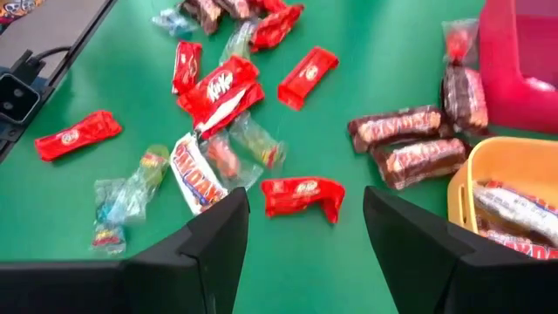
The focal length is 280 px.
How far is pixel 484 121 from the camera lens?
264 millimetres

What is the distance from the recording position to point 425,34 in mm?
348

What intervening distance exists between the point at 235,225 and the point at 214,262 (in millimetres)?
17

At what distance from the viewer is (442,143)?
26.4 cm

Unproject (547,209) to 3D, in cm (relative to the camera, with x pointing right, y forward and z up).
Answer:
(20.7, 21.4, -4.1)

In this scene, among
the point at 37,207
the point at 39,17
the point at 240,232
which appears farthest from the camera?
the point at 39,17

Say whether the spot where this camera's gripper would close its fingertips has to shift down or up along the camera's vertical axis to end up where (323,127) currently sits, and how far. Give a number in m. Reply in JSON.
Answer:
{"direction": "up", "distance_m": 0.049}

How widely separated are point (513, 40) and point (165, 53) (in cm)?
38.1

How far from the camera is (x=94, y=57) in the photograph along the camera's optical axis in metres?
0.380

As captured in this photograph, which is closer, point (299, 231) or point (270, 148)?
point (299, 231)

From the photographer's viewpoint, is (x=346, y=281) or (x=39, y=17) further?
(x=39, y=17)

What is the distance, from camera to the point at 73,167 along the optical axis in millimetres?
308

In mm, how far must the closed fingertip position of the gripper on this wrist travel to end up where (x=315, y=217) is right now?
162

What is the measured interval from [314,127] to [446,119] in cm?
13.0

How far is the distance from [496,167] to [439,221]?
0.228 meters

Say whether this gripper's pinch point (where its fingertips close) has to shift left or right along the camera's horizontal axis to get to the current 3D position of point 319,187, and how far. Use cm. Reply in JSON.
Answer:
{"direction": "right", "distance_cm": 2.8}

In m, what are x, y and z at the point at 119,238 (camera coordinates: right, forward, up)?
(-0.149, 0.264, -0.077)

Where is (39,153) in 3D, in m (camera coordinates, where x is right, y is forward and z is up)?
(-0.256, 0.302, 0.003)

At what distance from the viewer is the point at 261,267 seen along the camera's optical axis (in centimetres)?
25.0

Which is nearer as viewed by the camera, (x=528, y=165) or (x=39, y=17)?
(x=528, y=165)

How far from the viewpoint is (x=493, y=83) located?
10.63 inches

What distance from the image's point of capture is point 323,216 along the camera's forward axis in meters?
0.264

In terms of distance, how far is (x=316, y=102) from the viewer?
1.045 feet

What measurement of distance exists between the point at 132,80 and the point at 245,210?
333 mm

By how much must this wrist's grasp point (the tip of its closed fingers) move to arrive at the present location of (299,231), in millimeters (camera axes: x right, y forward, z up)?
(10, 151, -51)

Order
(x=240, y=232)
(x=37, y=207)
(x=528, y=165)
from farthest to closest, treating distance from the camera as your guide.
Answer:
(x=37, y=207) > (x=528, y=165) > (x=240, y=232)

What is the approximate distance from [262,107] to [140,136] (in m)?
0.142
